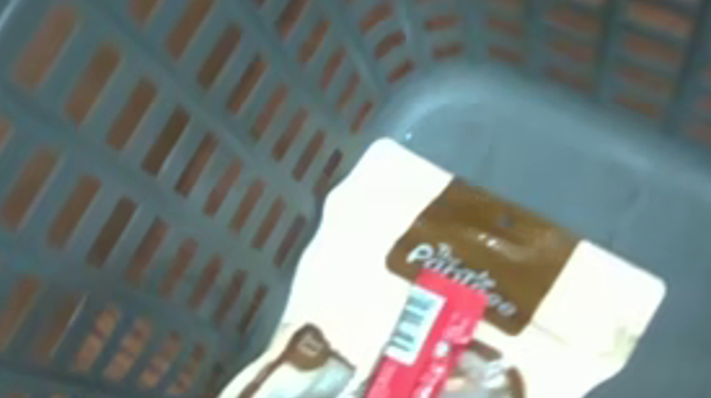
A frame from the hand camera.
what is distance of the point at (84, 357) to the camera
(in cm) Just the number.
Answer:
30.4
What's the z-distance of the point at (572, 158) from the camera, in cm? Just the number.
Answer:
39.9
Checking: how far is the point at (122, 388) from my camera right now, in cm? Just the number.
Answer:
33.2
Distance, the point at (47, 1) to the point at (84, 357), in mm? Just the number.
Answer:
134
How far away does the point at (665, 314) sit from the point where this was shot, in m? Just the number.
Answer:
0.367
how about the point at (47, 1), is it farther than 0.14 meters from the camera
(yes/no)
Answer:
Yes.
